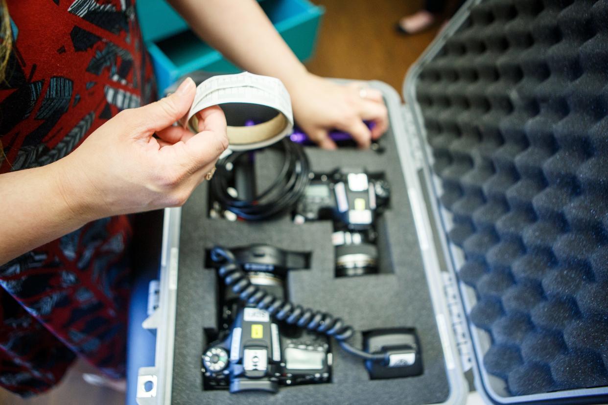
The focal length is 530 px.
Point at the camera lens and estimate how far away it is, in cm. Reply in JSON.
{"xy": [356, 259], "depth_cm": 74.4}
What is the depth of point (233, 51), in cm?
71.4
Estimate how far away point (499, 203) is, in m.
0.69
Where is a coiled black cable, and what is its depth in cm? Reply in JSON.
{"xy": [286, 307], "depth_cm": 68.1}
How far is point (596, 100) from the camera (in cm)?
58.2
